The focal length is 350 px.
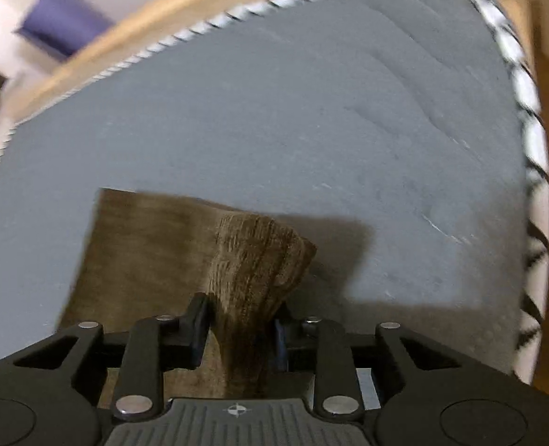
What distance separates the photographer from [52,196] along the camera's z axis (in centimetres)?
46.1

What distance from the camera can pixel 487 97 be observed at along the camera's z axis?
0.156m

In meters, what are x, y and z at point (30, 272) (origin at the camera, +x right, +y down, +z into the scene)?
(-0.359, 0.075, 0.419)

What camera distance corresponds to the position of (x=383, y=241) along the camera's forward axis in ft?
0.547

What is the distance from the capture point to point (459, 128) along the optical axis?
16.2cm

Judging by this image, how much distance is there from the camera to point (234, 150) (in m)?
0.255

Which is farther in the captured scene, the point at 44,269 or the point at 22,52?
the point at 22,52

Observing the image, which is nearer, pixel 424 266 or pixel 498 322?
pixel 498 322

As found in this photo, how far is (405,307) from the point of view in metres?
0.149

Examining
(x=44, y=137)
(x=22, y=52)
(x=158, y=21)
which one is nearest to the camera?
(x=158, y=21)

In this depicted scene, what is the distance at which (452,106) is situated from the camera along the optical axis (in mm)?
168

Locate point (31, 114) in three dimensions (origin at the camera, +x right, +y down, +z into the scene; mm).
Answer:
(-769, -351, 874)

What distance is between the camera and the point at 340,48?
0.760 ft

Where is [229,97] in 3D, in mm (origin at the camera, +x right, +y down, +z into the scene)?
(-38, -108, 284)

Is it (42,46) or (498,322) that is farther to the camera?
(42,46)

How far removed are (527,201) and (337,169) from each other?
108 millimetres

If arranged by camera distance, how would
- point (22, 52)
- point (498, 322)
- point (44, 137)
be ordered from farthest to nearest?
point (22, 52) → point (44, 137) → point (498, 322)

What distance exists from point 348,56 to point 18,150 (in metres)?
0.984

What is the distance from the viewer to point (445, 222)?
152 millimetres

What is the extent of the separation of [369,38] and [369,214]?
13.6 centimetres

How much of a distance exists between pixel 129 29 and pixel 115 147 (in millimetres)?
210

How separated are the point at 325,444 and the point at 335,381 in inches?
0.76
